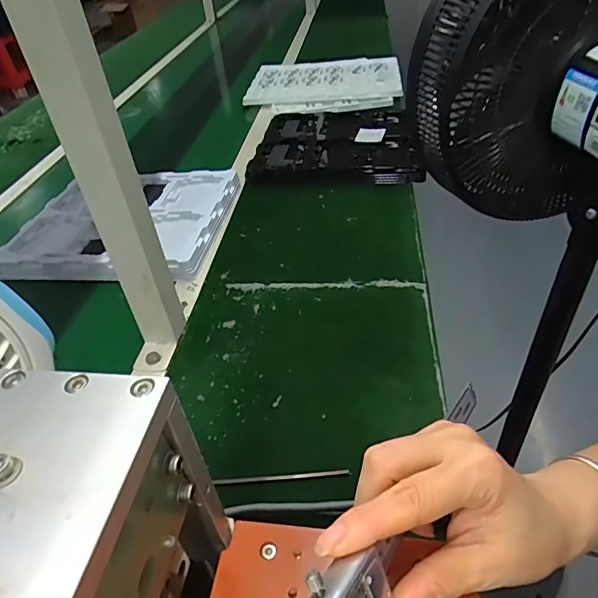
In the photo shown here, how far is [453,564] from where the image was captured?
0.21 m

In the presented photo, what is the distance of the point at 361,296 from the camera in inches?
23.50

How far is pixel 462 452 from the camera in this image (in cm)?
21.5

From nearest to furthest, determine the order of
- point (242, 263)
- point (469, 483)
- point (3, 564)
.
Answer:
point (3, 564), point (469, 483), point (242, 263)

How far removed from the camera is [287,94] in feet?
3.77

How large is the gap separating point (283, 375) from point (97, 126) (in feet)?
0.96

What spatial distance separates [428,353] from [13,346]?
1.298ft

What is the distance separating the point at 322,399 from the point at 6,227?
636 mm

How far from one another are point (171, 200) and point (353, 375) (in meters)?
0.46

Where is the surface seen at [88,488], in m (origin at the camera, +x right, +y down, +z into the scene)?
(-0.072, 0.065, 0.164)

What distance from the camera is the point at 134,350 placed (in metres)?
0.56

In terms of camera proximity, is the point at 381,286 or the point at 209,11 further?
the point at 209,11

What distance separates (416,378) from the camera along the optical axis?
1.607ft

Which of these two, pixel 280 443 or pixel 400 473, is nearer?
pixel 400 473

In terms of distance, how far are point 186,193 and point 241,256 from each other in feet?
0.50

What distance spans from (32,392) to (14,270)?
0.55 metres

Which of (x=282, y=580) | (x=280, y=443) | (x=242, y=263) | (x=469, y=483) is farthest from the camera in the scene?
(x=242, y=263)

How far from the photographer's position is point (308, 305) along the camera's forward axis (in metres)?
0.59

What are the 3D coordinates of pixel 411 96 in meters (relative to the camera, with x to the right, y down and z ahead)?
(0.123, -0.222, 0.521)

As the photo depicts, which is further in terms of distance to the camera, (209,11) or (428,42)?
(209,11)

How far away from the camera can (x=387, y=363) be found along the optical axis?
0.52 m

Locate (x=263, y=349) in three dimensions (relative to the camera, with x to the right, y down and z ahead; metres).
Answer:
(-0.040, 0.057, 0.537)

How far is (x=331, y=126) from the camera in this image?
0.98m
